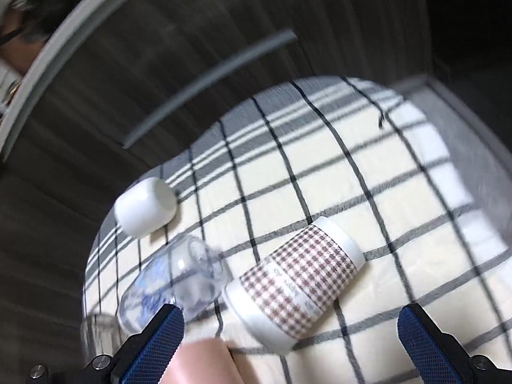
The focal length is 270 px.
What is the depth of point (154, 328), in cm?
8.7
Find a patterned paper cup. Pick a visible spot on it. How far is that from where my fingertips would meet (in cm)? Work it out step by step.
Where the fingertips would meet: at (292, 305), depth ~ 12.9 cm
Patterned paper cup: at (280, 297), depth ~ 17.0 cm
Forward = object depth - fingertip depth = 17.0 - 12.9 = 4.1 cm
Right of the fingertips ~ -0.8 cm
Down from the fingertips ~ 0.6 cm
Total distance = sqrt(forward**2 + right**2 + down**2) = sqrt(4.1**2 + (-0.8)**2 + 0.6**2) = 4.2 cm
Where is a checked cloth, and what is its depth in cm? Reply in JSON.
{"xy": [349, 152], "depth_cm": 26.5}
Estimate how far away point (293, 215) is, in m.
0.263
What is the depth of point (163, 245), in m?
0.321
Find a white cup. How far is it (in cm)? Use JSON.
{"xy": [146, 206], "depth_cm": 28.5}
